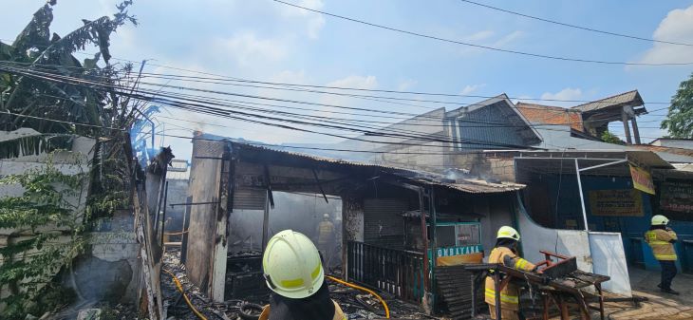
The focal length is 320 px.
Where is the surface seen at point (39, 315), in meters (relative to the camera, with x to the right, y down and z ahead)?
(-5.31, 2.69, 5.55)

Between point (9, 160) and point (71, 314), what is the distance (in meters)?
3.12

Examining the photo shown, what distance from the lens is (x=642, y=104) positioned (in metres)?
19.1

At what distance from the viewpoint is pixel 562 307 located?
463 centimetres

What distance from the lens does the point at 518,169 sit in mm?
11562

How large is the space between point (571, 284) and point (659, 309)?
16.7ft

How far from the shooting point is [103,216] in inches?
256

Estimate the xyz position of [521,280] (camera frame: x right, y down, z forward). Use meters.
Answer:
(2.57, 1.77, 4.71)

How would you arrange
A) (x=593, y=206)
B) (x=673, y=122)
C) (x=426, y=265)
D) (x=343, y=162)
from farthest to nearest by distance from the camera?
(x=673, y=122) → (x=593, y=206) → (x=343, y=162) → (x=426, y=265)

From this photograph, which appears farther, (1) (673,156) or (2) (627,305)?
(1) (673,156)

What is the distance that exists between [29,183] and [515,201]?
12.4 meters

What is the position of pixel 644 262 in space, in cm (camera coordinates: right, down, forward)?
(1121, 386, 1209)

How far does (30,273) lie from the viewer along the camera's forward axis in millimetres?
5508

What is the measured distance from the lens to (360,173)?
9.75 meters

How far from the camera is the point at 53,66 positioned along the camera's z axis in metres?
7.31

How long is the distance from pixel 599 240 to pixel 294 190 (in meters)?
8.37

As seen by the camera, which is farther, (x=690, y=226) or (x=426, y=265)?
(x=690, y=226)

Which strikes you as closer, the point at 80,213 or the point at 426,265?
the point at 80,213

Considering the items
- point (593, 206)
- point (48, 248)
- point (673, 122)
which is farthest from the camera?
point (673, 122)

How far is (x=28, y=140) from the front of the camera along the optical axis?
6523 mm

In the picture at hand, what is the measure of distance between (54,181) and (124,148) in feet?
7.39

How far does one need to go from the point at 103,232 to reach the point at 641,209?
17.9 m

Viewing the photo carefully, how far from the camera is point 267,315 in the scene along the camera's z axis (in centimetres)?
208
